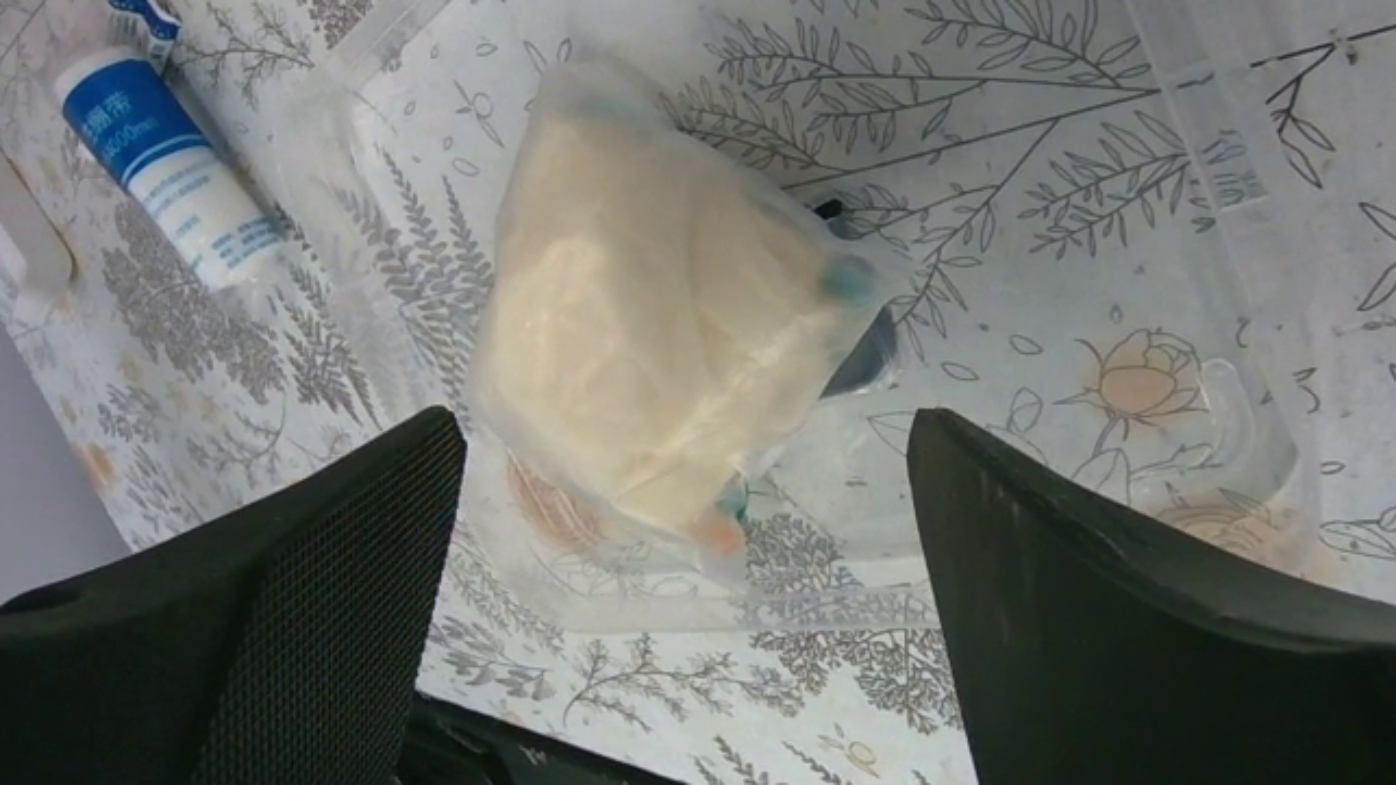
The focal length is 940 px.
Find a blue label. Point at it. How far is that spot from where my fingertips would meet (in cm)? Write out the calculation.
Where the fingertips would meet: at (686, 433), depth: about 14.9 cm
Blue label: at (129, 120), depth: about 29.9 cm
Forward = object depth - fingertip depth = 29.9 - 14.9 = 15.0 cm
Right of the fingertips: about -17.9 cm
Down from the fingertips: about -8.1 cm
Straight-line distance = sqrt(forward^2 + right^2 + down^2) = sqrt(15.0^2 + (-17.9)^2 + (-8.1)^2) = 24.7 cm
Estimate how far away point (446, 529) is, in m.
0.142
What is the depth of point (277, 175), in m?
0.313
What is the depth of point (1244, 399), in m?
0.160
